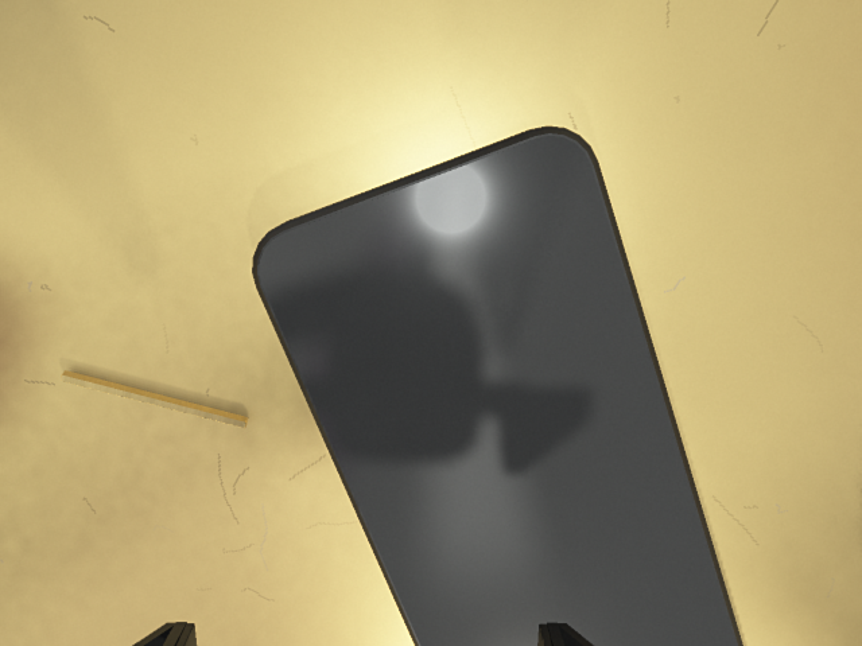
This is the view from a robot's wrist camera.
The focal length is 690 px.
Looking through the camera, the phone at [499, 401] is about 15 centimeters away.
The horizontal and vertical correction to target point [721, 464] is 8 centimeters to the right and 1 centimeter up.
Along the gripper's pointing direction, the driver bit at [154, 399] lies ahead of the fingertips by 4 centimeters.
